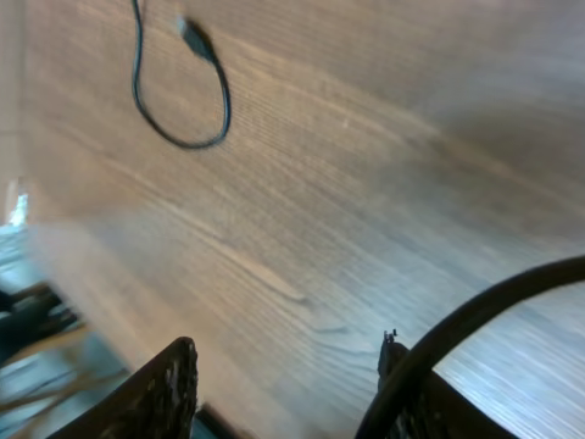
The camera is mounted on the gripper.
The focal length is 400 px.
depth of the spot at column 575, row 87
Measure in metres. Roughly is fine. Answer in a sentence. The camera is separated from the spot at column 575, row 87 by 0.20m.
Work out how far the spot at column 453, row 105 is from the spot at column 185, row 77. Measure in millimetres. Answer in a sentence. Taking depth into account, the spot at column 453, row 105 and the spot at column 185, row 77 are 225mm apart.
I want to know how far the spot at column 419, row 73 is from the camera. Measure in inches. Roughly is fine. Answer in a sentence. From the lens, the spot at column 419, row 73 is about 9in away.
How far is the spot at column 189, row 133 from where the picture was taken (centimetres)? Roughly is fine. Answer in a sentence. Seen from the camera, the spot at column 189, row 133 lies at a depth of 35cm.
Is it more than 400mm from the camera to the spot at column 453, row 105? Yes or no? No.
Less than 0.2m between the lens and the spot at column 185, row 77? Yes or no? No.
